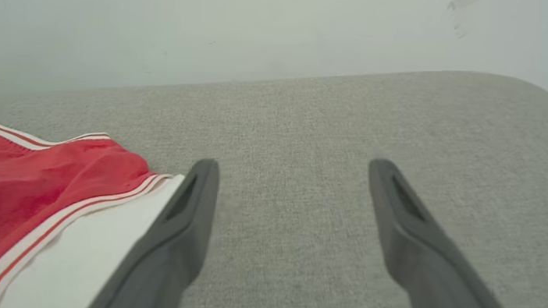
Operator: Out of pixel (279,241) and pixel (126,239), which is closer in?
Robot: pixel (126,239)
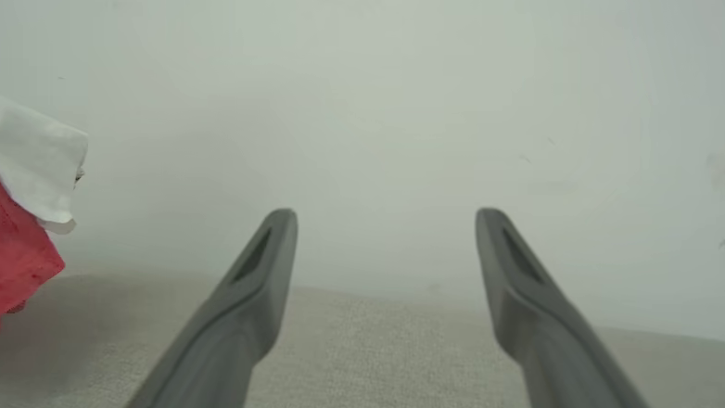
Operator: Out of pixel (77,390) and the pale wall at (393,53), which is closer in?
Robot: pixel (77,390)
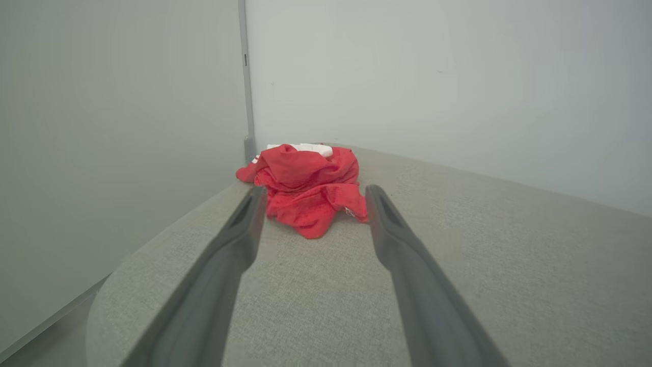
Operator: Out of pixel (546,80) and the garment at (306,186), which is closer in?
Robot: the garment at (306,186)
